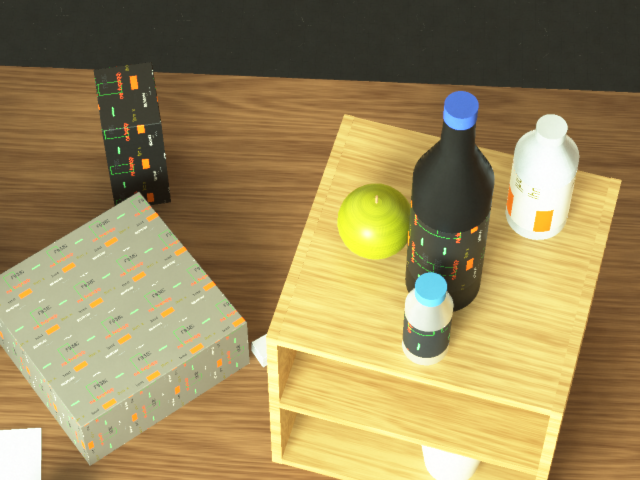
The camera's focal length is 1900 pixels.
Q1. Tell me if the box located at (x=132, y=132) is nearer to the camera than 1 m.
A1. no

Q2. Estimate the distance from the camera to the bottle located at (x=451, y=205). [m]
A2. 1.74 m

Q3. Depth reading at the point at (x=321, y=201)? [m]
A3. 1.97 m

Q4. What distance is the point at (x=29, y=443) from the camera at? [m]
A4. 2.14 m

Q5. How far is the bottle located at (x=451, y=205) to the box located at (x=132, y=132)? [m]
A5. 0.56 m

